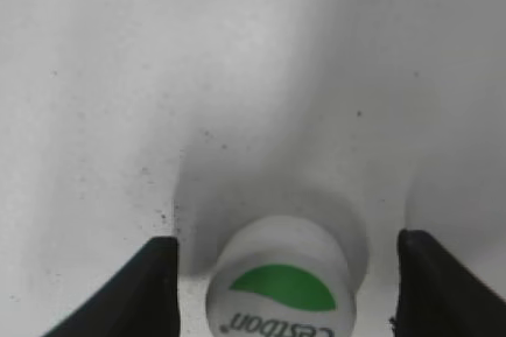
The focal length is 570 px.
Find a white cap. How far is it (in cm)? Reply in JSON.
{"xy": [281, 309], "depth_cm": 11.4}
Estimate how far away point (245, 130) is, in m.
0.118
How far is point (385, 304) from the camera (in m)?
0.128
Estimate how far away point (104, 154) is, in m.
0.122
